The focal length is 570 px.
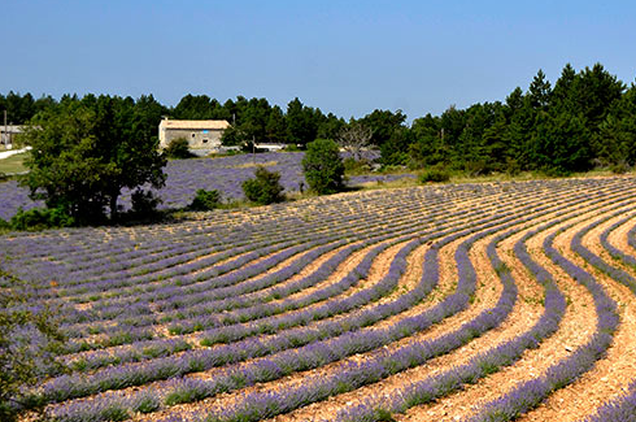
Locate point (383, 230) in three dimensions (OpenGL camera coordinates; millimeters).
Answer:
(3708, -1102, -31635)

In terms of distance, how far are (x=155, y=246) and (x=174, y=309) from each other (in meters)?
13.3

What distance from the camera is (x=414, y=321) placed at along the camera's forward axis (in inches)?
545

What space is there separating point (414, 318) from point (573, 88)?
6857cm

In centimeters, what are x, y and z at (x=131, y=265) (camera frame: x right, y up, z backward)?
(-753, -224, -2398)

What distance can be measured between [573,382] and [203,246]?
21.9 m

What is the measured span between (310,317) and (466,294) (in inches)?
197

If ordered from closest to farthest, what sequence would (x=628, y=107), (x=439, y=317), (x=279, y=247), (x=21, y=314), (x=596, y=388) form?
1. (x=21, y=314)
2. (x=596, y=388)
3. (x=439, y=317)
4. (x=279, y=247)
5. (x=628, y=107)

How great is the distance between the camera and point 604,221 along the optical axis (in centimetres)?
3040

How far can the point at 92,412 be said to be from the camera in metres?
9.09

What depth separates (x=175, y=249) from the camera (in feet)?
90.6

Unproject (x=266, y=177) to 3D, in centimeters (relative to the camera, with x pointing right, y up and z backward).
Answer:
(-443, 296, -5111)

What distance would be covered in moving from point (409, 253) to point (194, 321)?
12.5m

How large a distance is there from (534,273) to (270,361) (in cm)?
1206

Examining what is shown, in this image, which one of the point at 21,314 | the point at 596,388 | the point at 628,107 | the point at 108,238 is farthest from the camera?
the point at 628,107

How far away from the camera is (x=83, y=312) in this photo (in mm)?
16171

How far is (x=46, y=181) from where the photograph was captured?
38350 mm

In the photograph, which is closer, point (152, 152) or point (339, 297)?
point (339, 297)

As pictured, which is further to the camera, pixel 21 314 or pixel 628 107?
pixel 628 107

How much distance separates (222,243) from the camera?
96.6 ft

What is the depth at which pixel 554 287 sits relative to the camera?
56.3 ft

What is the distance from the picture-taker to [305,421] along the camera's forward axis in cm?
885

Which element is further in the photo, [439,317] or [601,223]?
[601,223]
